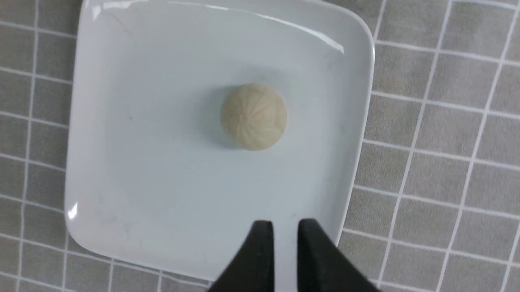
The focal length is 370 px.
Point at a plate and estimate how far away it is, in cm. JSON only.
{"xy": [285, 227], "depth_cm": 32.2}
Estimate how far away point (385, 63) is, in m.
0.30
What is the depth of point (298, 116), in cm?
30.6
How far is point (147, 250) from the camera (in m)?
0.34
